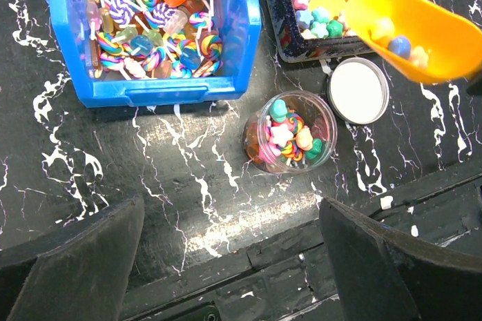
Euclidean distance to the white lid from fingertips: 310mm
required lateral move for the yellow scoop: right
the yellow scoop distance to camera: 266mm
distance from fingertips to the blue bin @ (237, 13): 185mm
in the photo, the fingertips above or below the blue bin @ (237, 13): below
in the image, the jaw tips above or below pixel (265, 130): below
